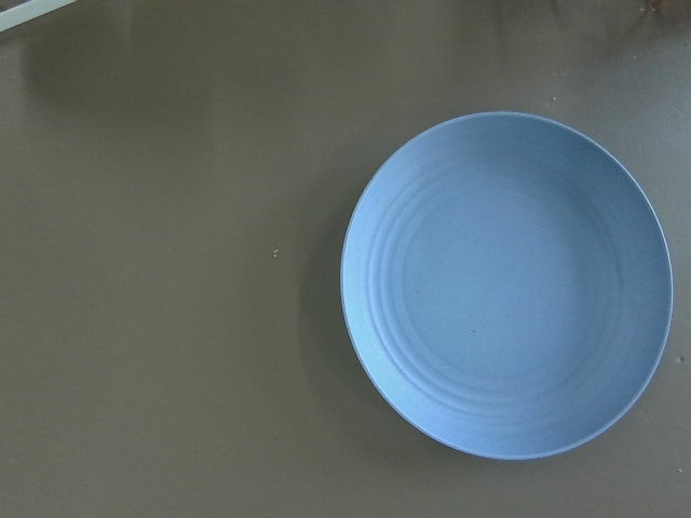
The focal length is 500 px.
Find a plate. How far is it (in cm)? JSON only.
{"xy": [507, 285], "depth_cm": 34.9}
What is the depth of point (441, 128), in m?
0.327
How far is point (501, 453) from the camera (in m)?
0.316
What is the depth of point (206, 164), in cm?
33.3
